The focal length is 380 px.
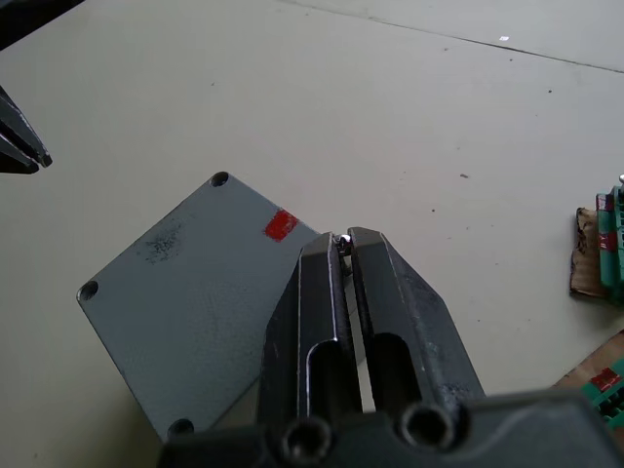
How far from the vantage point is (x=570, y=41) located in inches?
9.58

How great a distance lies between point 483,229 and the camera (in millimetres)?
170

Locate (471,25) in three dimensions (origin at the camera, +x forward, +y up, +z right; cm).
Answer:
(27.3, 14.8, 11.5)

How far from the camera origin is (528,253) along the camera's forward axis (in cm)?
16.0

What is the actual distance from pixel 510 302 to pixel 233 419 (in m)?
0.11

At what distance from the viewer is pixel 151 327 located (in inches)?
4.42

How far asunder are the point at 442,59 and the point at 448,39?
1.01 inches

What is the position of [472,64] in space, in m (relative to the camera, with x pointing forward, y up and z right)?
(0.246, 0.108, 0.104)

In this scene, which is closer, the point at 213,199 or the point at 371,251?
the point at 371,251

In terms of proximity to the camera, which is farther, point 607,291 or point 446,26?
point 446,26

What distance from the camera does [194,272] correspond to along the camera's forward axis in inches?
4.67

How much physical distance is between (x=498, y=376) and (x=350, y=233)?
74mm

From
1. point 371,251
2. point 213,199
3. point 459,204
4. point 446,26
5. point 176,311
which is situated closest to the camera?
point 371,251

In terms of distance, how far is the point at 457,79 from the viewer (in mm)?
238

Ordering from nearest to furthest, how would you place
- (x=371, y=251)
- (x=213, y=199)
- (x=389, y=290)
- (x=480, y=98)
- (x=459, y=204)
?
1. (x=389, y=290)
2. (x=371, y=251)
3. (x=213, y=199)
4. (x=459, y=204)
5. (x=480, y=98)

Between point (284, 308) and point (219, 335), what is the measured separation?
0.03 meters

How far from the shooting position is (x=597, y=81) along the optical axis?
21.7cm

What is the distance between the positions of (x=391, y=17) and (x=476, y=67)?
96 mm

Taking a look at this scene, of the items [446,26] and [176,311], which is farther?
[446,26]

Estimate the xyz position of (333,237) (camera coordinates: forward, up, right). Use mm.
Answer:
(125, -2, 7)

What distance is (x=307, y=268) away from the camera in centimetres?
10.2

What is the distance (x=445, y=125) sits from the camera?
0.705ft

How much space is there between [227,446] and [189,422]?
0.173 ft
